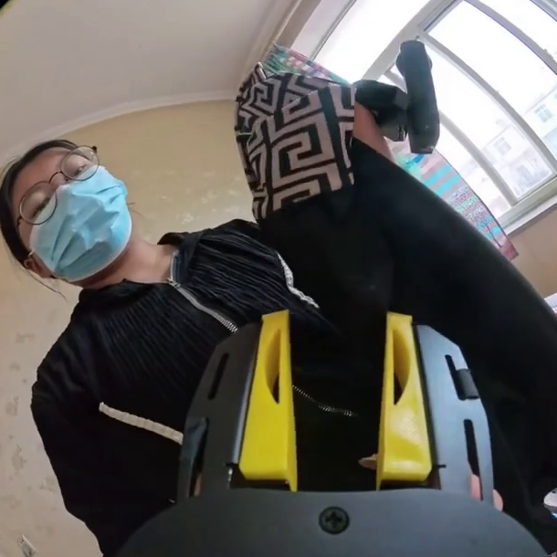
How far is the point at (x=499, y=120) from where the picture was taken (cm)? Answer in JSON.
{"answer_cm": 125.3}
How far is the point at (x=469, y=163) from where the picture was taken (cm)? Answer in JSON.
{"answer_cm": 154.7}
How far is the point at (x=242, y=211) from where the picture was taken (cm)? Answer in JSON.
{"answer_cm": 193.0}
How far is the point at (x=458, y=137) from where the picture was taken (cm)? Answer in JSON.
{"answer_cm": 154.4}
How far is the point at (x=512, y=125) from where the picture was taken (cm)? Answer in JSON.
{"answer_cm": 119.2}
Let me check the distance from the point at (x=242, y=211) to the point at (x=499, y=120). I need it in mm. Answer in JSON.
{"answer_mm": 2090}
